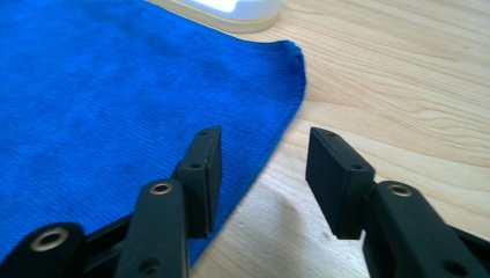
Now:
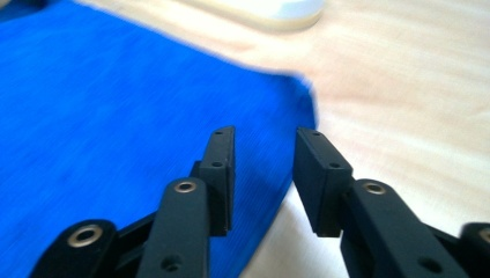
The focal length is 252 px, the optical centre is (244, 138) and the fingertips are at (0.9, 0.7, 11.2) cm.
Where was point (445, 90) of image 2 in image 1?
[391, 93]
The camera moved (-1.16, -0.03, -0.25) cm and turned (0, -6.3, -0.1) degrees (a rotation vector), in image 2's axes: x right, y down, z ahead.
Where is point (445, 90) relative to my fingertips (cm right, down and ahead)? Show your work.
Same point in image 1: (391, 93)
Lens distortion: small, but the point shifts too little to triangulate reliably
Depth by eye ≈ 16.2 cm
Right of the camera ≈ 13.1 cm
Down from the camera ≈ -3.1 cm
Offset = (right, down, depth) - fingertips = (13.1, -3.1, 16.2) - (0.9, 0.7, 11.2) = (12.2, -3.8, 5.0) cm
Would closing now pinch that exact spot? no
